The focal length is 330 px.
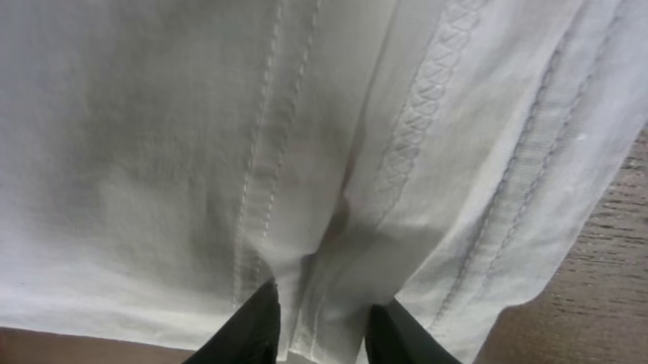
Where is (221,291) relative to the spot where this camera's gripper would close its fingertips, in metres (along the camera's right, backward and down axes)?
(-0.027, 0.007, -0.005)

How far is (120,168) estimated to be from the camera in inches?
2.78

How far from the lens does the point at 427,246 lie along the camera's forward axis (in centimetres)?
7.7

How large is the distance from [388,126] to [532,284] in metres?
0.062

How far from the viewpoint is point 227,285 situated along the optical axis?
87 millimetres

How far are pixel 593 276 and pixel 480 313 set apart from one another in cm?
3.0

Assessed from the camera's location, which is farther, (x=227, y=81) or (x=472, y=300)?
(x=472, y=300)

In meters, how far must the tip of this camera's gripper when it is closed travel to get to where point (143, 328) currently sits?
0.056

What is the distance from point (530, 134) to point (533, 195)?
1.5 cm

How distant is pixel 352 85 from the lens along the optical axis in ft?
0.197

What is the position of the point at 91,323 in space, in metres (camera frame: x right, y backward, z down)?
(-0.070, -0.099, 0.043)

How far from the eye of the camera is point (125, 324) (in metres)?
0.099

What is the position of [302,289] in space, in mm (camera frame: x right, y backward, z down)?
(-5, -86, 29)

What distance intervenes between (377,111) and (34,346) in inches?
7.67

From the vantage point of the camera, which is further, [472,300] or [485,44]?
[472,300]

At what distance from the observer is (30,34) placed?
2.33 inches

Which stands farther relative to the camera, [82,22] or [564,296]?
[564,296]

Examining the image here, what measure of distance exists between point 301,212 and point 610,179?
6.6 cm

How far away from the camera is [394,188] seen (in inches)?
2.74

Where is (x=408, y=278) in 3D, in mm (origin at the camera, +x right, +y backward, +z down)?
(22, -81, 24)

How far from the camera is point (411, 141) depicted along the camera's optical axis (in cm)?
6.5

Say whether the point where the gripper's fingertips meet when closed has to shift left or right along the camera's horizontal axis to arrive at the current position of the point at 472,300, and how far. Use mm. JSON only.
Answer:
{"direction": "right", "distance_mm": 41}

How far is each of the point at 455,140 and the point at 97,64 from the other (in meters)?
0.070

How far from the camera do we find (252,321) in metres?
0.070
